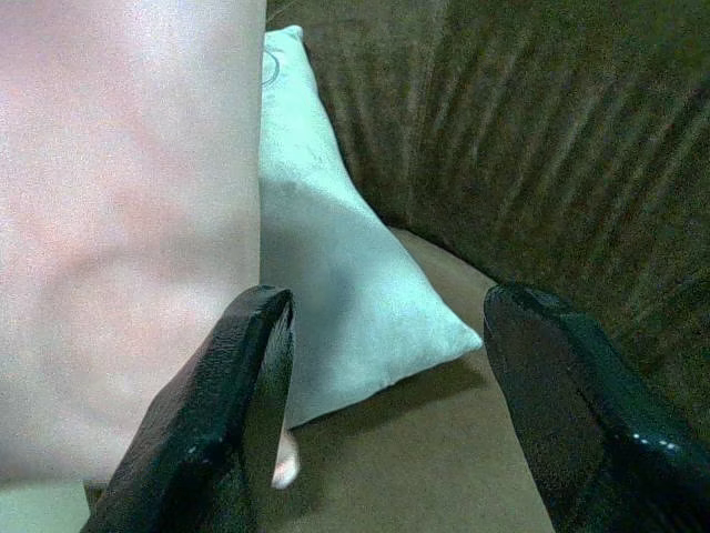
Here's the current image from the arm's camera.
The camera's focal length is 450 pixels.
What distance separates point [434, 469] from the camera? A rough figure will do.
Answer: 0.41 m.
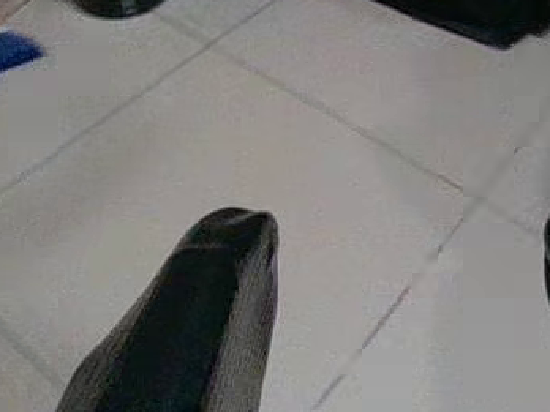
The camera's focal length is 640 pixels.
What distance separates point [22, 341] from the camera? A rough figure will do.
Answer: 0.86 m.
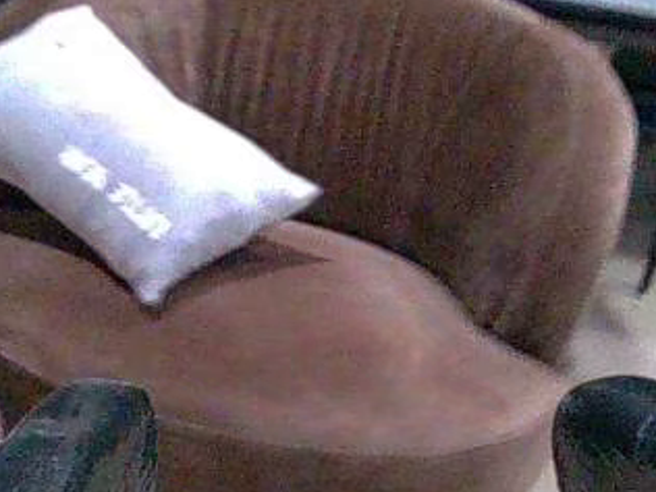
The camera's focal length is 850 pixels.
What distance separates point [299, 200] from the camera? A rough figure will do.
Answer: 0.99 m.
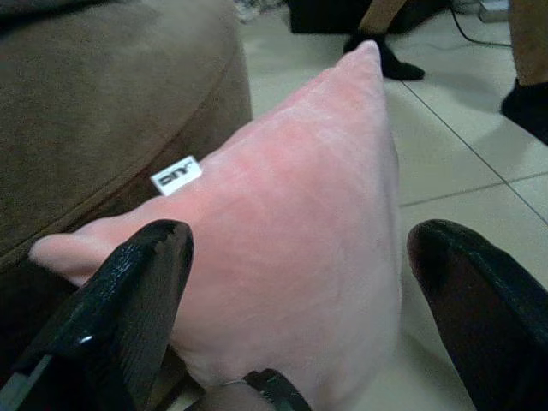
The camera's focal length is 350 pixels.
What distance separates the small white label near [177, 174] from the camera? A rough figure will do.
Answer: 0.23 m.
